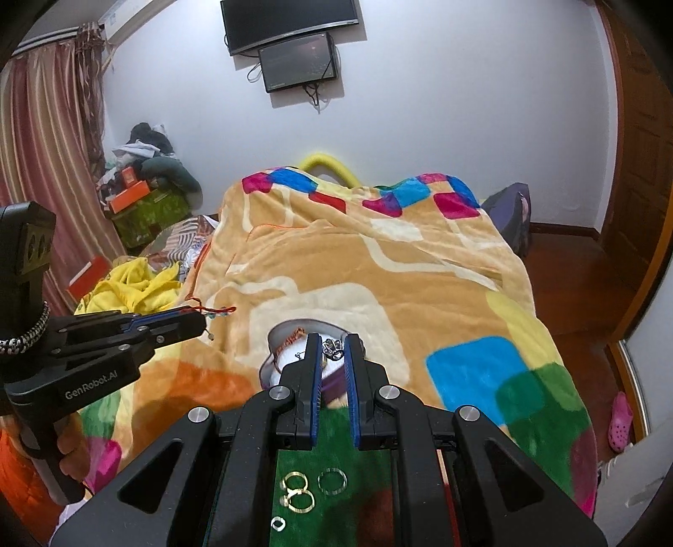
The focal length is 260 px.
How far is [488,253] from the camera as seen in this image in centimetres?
47.5

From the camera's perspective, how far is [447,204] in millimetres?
623

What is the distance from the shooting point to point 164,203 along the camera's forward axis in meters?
1.450

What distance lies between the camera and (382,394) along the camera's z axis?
0.077 meters

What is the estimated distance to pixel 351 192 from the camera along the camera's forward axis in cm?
80.4

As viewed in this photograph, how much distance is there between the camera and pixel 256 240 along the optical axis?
57.9 centimetres

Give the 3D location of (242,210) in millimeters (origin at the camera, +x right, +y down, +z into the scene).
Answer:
(-229, -184, 660)

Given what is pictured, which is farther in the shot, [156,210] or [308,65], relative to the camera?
[156,210]

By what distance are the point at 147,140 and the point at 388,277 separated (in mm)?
1921

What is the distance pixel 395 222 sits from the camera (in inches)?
25.23

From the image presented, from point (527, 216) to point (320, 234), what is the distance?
4.113 ft

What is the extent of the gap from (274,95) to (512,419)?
1606 millimetres

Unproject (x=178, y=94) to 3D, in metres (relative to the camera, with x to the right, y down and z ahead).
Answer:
(-0.991, -1.220, 1.191)

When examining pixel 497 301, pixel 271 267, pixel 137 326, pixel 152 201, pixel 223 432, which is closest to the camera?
pixel 223 432

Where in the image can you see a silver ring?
(332, 480)

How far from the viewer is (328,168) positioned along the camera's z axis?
4.548 ft

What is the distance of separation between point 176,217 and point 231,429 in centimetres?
189.0

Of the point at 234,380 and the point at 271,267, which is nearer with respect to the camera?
the point at 234,380

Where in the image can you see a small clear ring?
(278, 523)

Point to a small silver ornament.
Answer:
[334, 348]

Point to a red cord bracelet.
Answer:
(212, 310)
